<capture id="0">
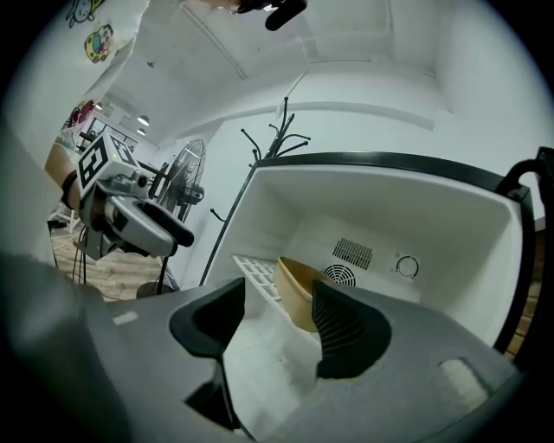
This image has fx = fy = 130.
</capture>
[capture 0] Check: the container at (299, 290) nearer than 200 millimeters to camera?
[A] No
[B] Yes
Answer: B
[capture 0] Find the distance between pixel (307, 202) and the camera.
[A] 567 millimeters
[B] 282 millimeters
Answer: B
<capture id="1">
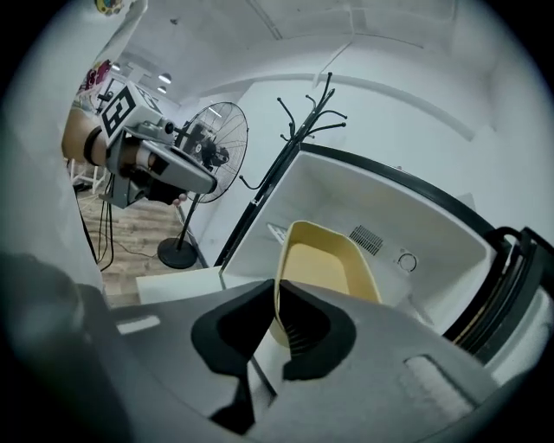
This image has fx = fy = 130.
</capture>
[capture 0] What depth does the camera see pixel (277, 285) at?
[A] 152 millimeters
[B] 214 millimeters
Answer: B
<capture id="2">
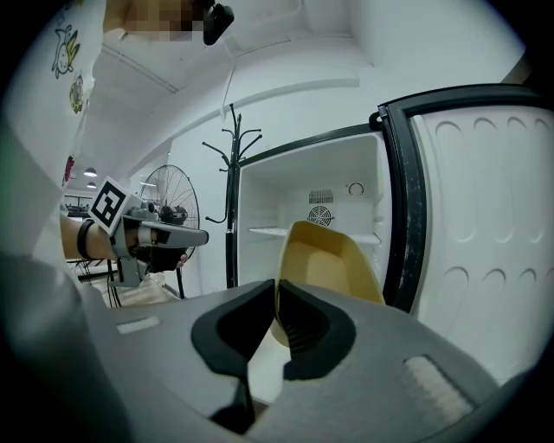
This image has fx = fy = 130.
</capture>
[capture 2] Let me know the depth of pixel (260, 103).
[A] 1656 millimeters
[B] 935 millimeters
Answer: B
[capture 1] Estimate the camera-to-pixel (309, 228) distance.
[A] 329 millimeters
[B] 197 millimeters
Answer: B
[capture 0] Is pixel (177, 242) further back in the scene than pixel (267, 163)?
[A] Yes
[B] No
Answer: B
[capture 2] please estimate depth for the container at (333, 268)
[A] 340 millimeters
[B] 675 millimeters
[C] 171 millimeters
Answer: C
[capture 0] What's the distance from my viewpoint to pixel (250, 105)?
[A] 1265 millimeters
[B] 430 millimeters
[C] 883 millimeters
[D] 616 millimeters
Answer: A
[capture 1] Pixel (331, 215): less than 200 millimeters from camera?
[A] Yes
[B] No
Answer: B
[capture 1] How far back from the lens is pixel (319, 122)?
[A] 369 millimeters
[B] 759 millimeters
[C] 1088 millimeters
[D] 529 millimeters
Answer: B
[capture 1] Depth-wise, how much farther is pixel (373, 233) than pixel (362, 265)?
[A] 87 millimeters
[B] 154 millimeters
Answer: B
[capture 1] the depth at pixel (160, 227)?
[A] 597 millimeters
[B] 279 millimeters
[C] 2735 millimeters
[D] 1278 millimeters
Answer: D
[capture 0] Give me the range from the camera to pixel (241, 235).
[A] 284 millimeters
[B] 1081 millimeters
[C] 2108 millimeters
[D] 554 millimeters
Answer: A
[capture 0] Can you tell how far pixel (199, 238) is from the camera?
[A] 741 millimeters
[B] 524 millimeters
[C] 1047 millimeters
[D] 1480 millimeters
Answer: C
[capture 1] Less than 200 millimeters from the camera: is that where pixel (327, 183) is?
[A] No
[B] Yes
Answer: A
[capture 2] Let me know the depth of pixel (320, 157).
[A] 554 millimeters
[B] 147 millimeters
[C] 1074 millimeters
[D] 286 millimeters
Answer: D
